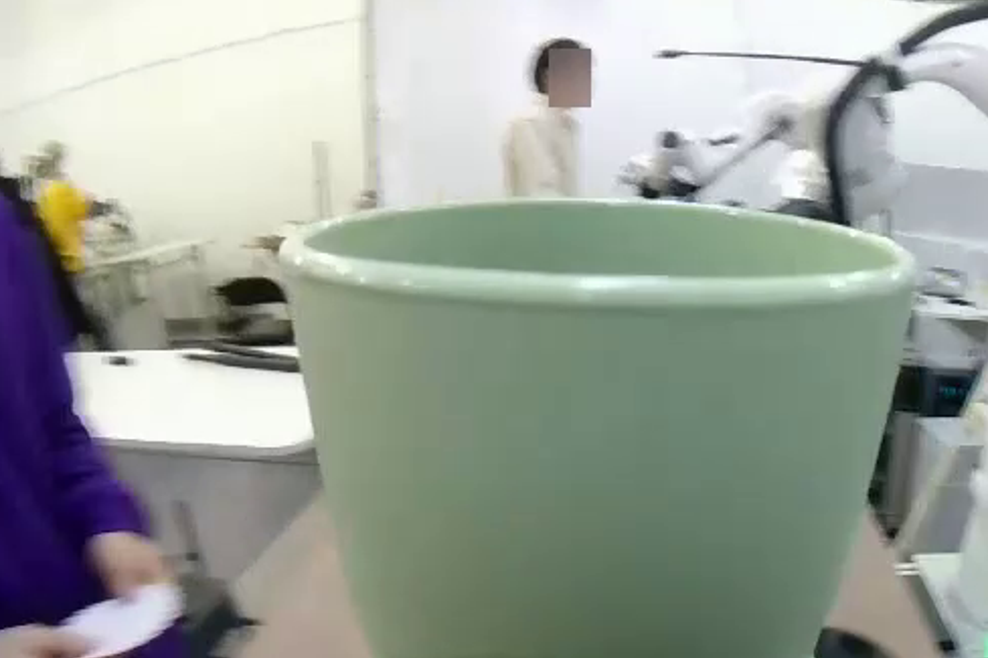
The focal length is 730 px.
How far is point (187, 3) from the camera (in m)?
3.986
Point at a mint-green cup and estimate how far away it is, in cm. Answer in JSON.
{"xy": [600, 416], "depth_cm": 6.0}
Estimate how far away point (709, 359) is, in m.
0.058
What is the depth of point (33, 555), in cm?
45.7
